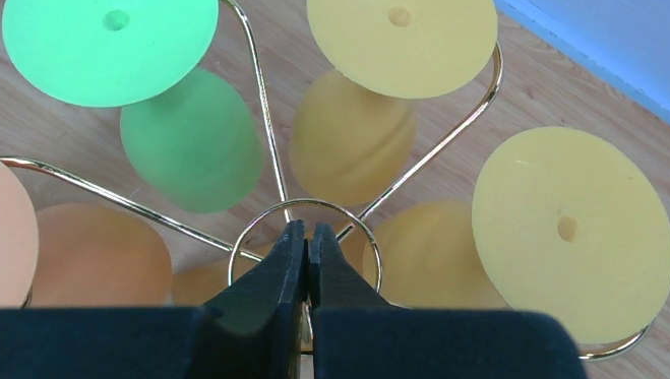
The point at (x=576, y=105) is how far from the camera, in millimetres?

586 mm

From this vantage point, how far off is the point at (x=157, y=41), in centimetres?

15.4 cm

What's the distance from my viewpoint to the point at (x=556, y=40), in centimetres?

61.0 cm

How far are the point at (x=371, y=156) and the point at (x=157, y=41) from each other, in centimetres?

12.3 cm

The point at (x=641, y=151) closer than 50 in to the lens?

yes

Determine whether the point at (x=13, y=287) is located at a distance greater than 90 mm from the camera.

yes

